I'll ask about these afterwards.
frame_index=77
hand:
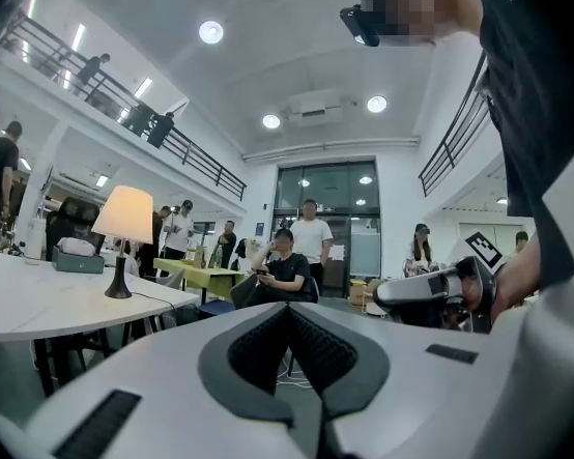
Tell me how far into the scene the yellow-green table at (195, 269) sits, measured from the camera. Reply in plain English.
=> From where the picture was taken, the yellow-green table at (195, 269) is about 1.54 meters away.
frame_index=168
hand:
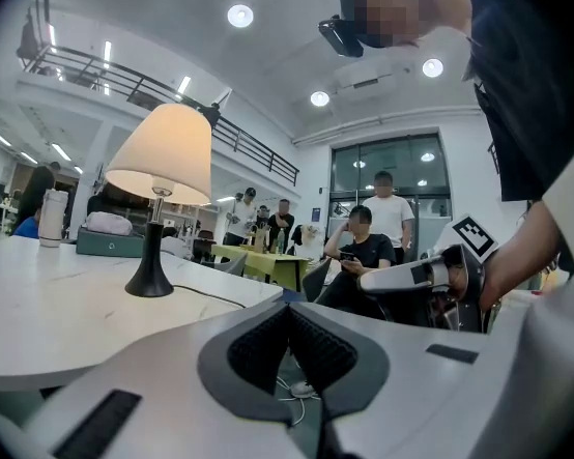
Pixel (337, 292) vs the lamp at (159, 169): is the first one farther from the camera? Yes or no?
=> Yes.
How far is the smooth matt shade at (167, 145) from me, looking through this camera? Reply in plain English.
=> In camera coordinates, the smooth matt shade at (167, 145) has a depth of 0.19 meters.
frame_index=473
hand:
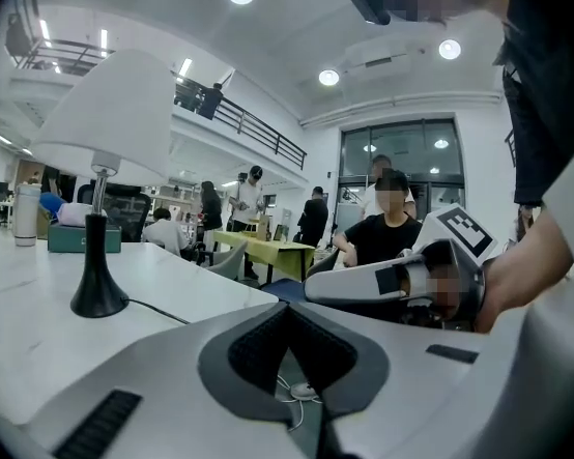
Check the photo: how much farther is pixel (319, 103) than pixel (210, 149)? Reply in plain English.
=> With pixel (210, 149) set to zero depth, pixel (319, 103) sits at 1.43 meters.
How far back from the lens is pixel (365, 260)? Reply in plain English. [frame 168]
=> The distance between the camera and pixel (365, 260) comes out to 1.13 meters.
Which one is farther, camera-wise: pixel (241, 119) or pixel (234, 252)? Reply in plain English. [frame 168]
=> As for pixel (241, 119) and pixel (234, 252), the farther away is pixel (241, 119).
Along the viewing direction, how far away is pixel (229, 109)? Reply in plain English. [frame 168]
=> Along the camera's viewing axis, pixel (229, 109) is 3.37 meters out.
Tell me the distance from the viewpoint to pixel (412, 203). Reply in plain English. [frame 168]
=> The range from the camera to pixel (412, 203) is 3.45 meters.
